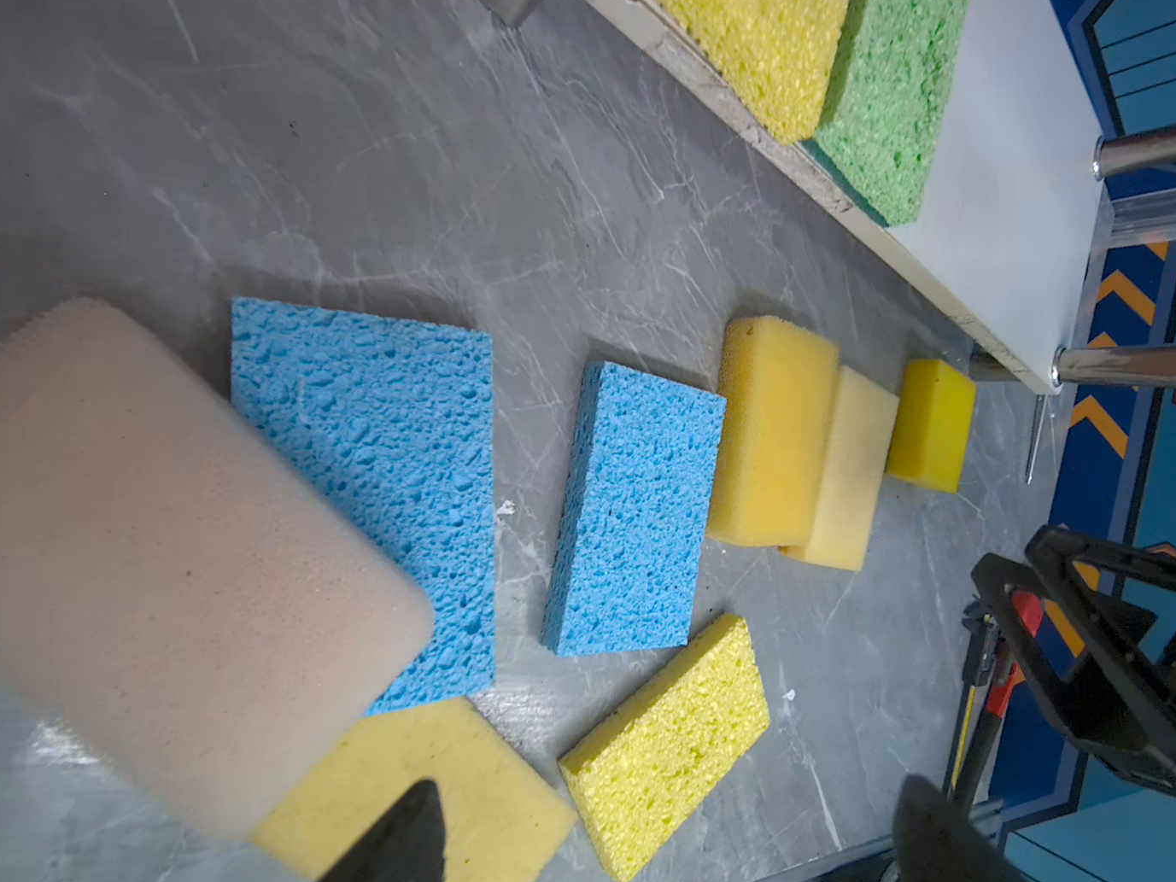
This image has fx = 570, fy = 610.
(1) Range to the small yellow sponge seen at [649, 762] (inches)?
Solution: 11.4in
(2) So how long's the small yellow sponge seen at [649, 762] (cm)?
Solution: 12.0cm
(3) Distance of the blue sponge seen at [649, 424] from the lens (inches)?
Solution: 10.3in
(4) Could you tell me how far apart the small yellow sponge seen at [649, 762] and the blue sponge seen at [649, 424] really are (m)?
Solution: 0.159m
